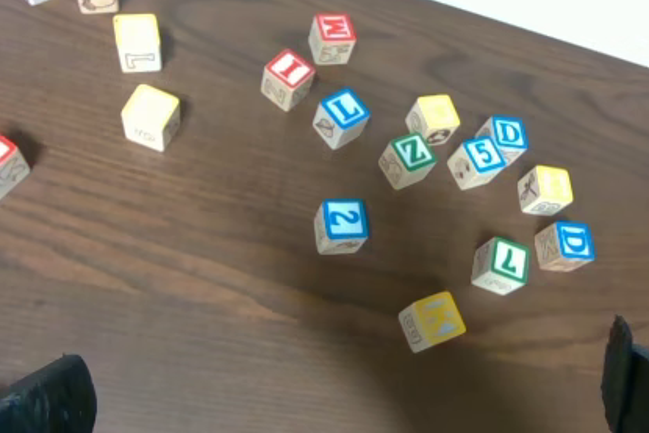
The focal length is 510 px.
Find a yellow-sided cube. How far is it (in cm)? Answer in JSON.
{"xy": [432, 324], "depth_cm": 34.0}
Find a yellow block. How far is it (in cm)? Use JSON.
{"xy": [136, 28], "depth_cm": 37.6}
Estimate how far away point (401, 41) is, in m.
0.485
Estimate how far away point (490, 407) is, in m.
0.357
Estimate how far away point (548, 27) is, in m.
0.542
